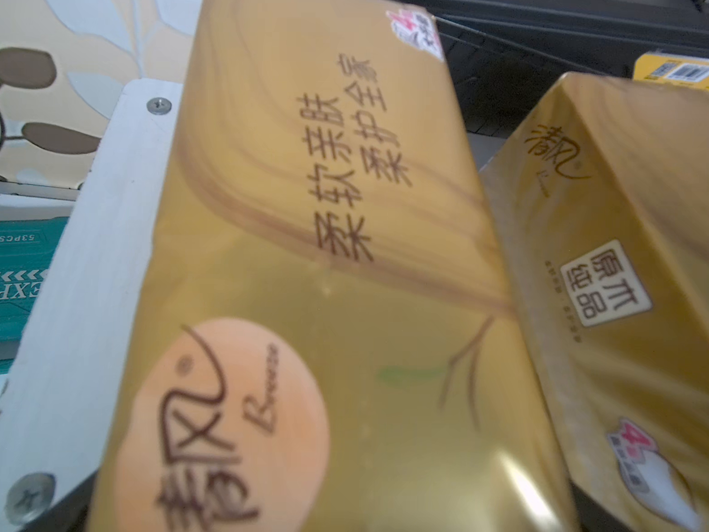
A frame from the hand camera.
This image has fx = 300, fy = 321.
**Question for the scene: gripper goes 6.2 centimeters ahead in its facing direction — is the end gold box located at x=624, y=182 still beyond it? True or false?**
False

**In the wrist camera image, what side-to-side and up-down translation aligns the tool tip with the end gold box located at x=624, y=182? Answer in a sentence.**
Correction is 10.1 centimeters right and 6.4 centimeters up.

